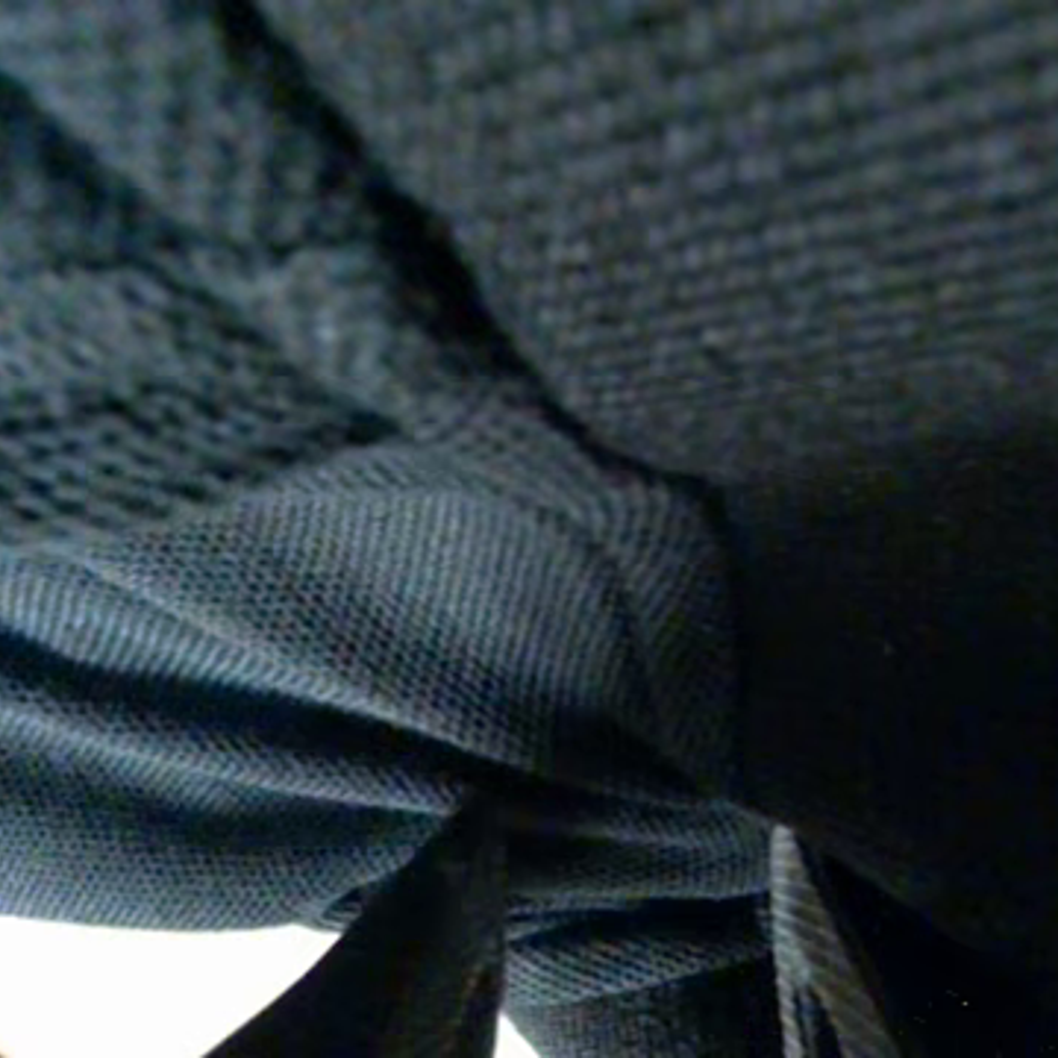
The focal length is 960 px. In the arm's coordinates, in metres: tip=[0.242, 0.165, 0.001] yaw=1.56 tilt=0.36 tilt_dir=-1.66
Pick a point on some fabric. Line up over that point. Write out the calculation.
Fabric: at (686, 424)
Going straight down, the gripper lands at: (647, 858)
Offset right in the picture: about 0.003 m
Offset up in the picture: about 0.047 m
Picture right, in the arm's axes = (cos(yaw), sin(yaw)) = (cos(1.56), sin(1.56)) = (0.011, 1.000)
Picture up, in the arm's axes = (-sin(yaw), cos(yaw)) = (-1.000, 0.011)
Move = offset right * picture right + offset up * picture up = 0.003 * (0.011, 1.000) + 0.047 * (-1.000, 0.011) = (-0.047, 0.004) m
New position = tip + move = (0.242, 0.165) + (-0.047, 0.004) = (0.195, 0.169) m
Length of the move = sqrt((-0.047)^2 + 0.004^2) = 0.047 m
Lined up before the move (within 0.02 m)? 0.047 >= 0.02, so no
